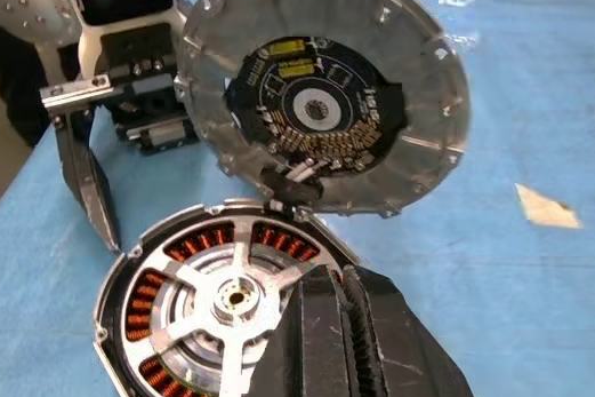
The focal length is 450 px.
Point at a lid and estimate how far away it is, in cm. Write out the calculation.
Position in the image: (321, 84)
Opposite edges: (176, 83), (467, 92)
Size in the image = sqrt((467 - 176)**2 + (92 - 83)**2) = 291 px
Physical size ~ 8.6 cm
Depth = focal length * physical size / size in the image = 450 * 8.6 / 291 = 13.3 cm
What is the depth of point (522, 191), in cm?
22.4
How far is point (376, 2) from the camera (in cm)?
11.2
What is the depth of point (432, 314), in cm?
18.5
